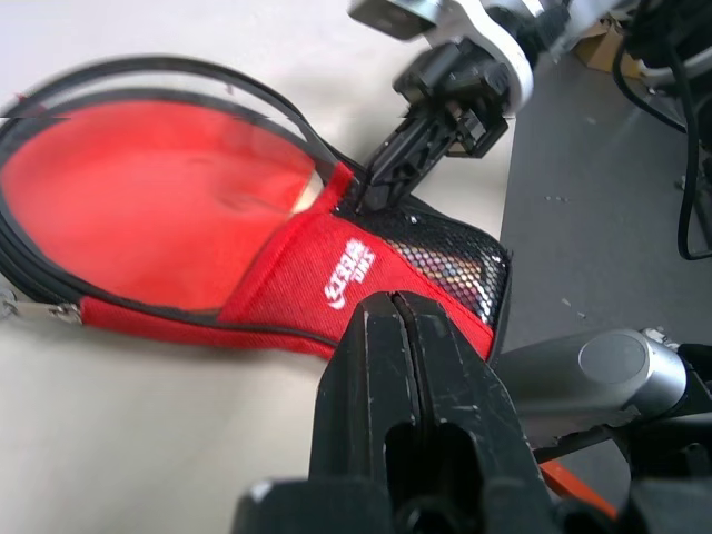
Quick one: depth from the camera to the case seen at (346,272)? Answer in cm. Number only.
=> 20.3
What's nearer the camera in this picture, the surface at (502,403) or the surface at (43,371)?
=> surface at (502,403)
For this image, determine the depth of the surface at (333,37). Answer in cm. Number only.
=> 36.8
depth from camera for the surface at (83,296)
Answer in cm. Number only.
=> 16.8
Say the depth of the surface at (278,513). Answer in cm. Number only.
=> 4.9
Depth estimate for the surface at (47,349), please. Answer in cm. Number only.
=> 17.1
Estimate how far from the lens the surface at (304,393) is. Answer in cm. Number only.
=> 18.6
